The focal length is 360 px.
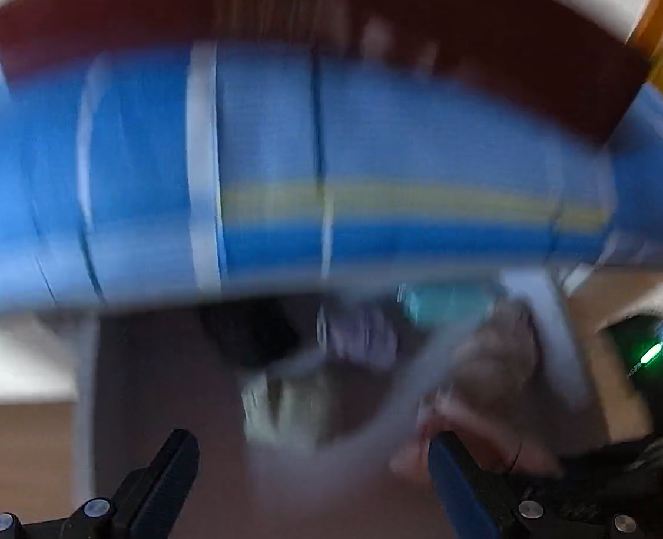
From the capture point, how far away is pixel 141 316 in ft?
1.12

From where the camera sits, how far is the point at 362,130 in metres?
0.11

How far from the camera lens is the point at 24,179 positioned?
9.4 cm

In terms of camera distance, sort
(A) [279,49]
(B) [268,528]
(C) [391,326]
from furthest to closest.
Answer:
(C) [391,326], (B) [268,528], (A) [279,49]

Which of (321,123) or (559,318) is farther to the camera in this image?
(559,318)

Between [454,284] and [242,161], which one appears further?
[454,284]

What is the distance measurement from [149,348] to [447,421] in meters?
0.29

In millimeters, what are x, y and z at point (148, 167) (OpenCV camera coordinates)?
(-59, -36, 104)

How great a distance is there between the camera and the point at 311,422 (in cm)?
29.4

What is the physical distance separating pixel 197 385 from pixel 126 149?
26.9 cm

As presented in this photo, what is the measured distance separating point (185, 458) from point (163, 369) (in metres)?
0.26

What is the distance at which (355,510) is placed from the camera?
0.857 ft

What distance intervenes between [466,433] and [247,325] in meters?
0.23

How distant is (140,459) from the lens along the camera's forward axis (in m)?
0.25

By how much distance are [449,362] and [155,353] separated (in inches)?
11.77

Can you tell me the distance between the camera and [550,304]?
1.107 ft

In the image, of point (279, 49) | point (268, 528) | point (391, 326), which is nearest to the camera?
point (279, 49)

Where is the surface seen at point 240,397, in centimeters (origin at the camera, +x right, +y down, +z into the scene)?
(-8.6, 11.9, 31.5)

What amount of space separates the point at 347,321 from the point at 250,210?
0.23 meters

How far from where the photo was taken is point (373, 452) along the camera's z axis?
29.4 centimetres

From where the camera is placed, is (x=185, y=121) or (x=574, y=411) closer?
(x=185, y=121)

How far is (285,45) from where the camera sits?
0.334ft

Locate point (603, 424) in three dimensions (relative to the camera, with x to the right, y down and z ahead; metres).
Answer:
(0.267, 0.133, 0.250)
